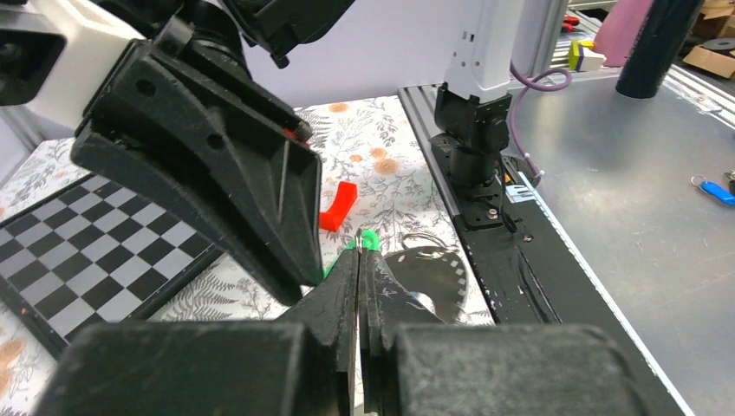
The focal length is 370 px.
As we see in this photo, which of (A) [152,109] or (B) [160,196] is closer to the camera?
(A) [152,109]

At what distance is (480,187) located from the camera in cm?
52.5

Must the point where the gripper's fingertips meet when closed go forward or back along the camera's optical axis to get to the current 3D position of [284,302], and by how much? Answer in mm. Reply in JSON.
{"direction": "forward", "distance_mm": 31}

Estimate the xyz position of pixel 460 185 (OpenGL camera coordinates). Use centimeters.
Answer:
(13.1, 3.7, -53.4)

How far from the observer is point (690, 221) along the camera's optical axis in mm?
473

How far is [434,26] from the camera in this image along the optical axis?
0.711 meters

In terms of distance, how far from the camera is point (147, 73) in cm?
14.4

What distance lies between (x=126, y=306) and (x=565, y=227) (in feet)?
1.758

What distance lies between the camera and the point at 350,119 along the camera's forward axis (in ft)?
2.319

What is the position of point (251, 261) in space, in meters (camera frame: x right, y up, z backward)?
(-0.055, -0.023, -0.175)

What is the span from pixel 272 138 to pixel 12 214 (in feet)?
2.071

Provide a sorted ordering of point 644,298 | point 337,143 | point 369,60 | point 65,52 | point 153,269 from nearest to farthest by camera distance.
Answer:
point 65,52 → point 644,298 → point 153,269 → point 337,143 → point 369,60

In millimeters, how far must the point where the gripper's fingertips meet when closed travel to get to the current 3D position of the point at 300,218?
52

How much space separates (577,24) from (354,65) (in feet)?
2.124

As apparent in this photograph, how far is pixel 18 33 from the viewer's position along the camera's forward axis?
135 mm

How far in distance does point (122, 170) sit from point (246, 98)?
67mm

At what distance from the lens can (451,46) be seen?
742 mm

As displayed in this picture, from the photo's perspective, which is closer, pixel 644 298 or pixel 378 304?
pixel 378 304

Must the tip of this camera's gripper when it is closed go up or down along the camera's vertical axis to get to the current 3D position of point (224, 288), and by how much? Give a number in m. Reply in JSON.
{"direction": "down", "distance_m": 0.073}

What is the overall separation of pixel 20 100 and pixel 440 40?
2.326 feet

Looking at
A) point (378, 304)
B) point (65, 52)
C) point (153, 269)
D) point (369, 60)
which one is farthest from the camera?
point (369, 60)

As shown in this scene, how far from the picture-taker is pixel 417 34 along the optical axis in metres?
0.716

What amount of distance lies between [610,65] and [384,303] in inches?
36.96

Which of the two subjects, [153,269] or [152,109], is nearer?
[152,109]

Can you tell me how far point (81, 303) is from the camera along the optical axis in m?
0.417

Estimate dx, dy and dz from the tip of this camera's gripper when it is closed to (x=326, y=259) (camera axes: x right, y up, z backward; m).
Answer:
(-0.052, -0.041, -0.319)

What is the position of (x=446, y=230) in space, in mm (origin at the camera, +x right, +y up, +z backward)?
(102, -25, -490)
